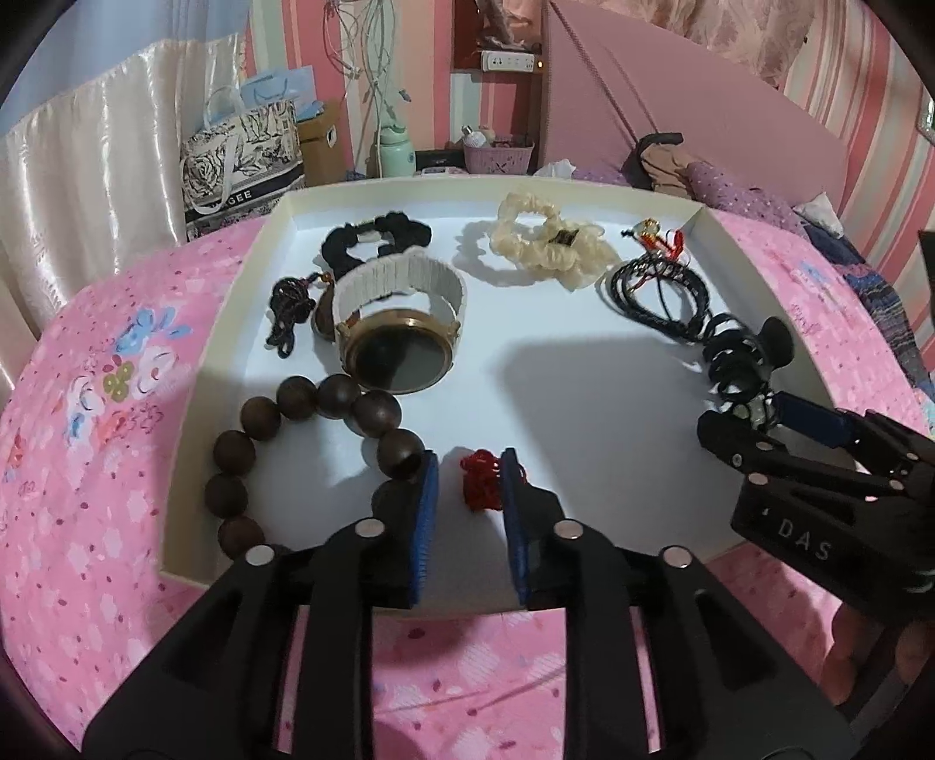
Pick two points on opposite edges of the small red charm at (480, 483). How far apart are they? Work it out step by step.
Real span ≈ 2.3 cm
Edges: (478, 449), (482, 510)
Span in pixels = √((482 - 478)² + (510 - 449)²) = 61 px
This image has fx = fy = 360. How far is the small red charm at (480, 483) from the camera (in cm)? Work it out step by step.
Distance from the camera = focal length · real span / span in pixels = 360 · 2.3 / 61 = 13.6 cm
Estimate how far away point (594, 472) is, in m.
0.14
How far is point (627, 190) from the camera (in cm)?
22.6
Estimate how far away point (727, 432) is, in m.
0.13
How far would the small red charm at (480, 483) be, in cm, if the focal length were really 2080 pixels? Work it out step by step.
Distance from the camera = focal length · real span / span in pixels = 2080 · 2.3 / 61 = 78.4 cm
